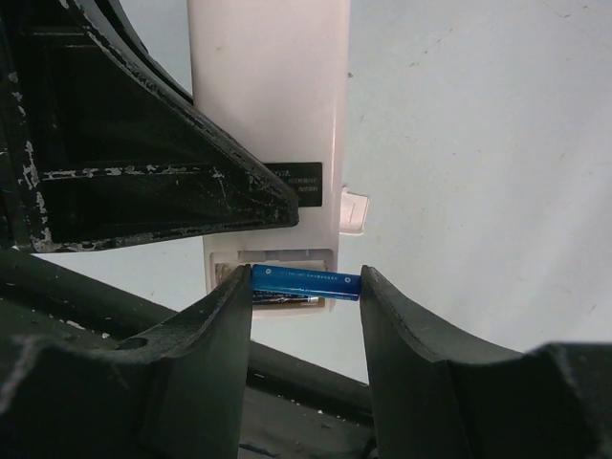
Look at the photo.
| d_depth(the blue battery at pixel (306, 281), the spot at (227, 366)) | 1.9 inches |
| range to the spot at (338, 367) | 14.4 inches |
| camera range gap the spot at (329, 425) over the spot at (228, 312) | 10.9 inches |
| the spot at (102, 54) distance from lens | 4.3 inches |
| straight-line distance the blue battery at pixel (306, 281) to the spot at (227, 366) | 2.2 inches |
